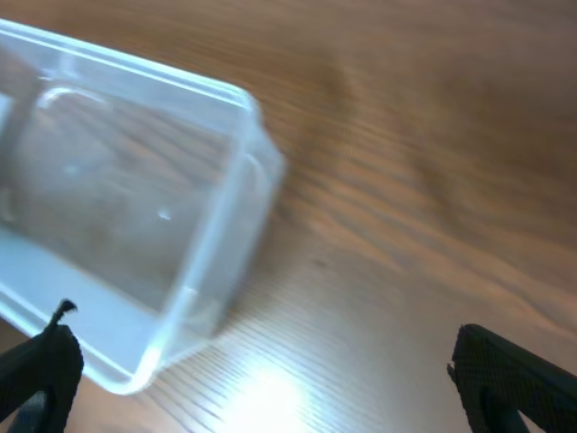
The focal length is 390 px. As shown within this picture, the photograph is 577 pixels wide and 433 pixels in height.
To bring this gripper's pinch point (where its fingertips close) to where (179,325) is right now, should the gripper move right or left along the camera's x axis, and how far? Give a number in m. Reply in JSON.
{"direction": "left", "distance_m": 0.056}

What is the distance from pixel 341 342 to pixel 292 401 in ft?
0.184

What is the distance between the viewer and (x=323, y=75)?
30.9cm

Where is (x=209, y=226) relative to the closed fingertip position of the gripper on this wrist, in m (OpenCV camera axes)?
(-0.036, -0.029, 0.115)

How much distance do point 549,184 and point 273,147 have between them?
186 mm

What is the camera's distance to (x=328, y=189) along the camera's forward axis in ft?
0.966

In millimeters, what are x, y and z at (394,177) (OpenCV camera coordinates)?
(75, -28, 282)

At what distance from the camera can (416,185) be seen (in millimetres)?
277

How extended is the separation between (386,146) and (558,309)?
14.7 centimetres

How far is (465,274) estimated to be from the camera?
26.1 centimetres

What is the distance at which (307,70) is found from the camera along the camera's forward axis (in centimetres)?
31.3

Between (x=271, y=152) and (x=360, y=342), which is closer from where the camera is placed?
(x=360, y=342)

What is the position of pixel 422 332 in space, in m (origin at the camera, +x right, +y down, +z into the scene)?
(0.088, 0.076, 0.263)

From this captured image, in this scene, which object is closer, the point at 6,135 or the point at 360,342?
the point at 360,342

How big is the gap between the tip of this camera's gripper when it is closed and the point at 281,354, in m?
0.203

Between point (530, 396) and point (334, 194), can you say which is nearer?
point (530, 396)

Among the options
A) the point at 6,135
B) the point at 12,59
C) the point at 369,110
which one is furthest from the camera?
the point at 6,135

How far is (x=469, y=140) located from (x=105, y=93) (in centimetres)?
32.3

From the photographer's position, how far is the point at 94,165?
0.361 metres

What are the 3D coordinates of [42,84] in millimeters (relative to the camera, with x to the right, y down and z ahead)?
(-253, -136, 382)

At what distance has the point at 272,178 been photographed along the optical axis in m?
0.308

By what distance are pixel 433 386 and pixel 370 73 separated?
22.3cm

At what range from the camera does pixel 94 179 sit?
35.8 cm

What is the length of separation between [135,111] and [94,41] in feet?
0.331

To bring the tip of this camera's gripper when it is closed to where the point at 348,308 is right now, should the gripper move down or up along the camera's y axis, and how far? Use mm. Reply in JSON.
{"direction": "down", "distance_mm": 30}

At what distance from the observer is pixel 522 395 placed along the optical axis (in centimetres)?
7.5

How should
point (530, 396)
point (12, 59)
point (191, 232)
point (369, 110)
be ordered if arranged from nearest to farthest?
point (530, 396) < point (369, 110) < point (191, 232) < point (12, 59)
